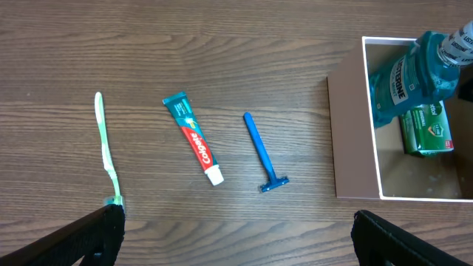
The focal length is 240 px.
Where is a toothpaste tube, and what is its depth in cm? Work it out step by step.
Position in the image: (176, 103)
Edge pixels: (173, 96), (217, 184)
Span in pixels = √((217 − 173)² + (184 − 96)²) = 98 px
Real span ≈ 14.2 cm
Depth = focal length × real span ÷ span in pixels = 240 × 14.2 ÷ 98 = 34.8 cm
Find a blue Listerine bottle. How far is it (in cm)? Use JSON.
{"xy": [416, 81], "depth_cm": 25.0}
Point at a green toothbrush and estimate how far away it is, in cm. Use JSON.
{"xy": [109, 168], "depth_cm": 32.2}
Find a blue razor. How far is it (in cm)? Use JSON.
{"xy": [276, 182], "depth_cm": 32.7}
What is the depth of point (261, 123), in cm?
35.4
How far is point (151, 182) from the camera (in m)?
0.33
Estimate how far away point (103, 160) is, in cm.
32.5
